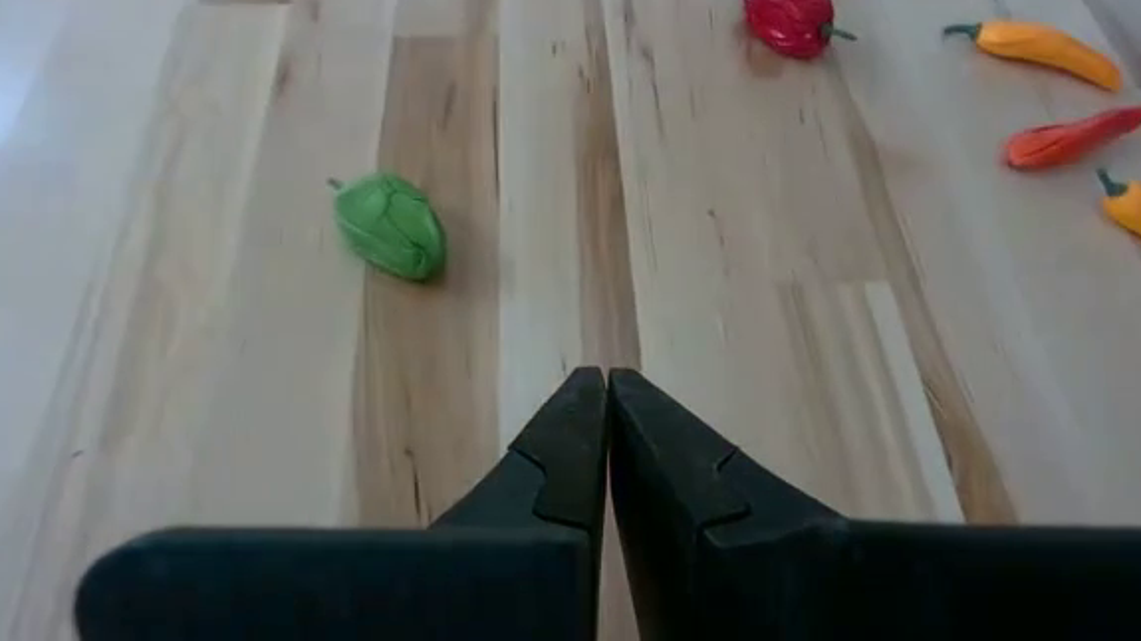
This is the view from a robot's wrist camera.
Width of the wrinkled green pepper please. [centimeters] Roughly is fine. Digits only. 3
Checking: how far is the wrinkled green pepper from my camera right now in centimeters? Roughly is fine. Digits only. 20
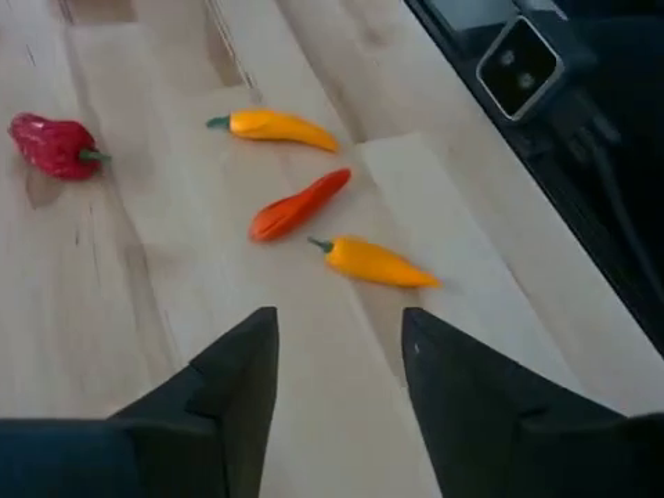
Checking: how far is the red pepper from my camera right now in centimeters? Roughly is fine. Digits only. 20
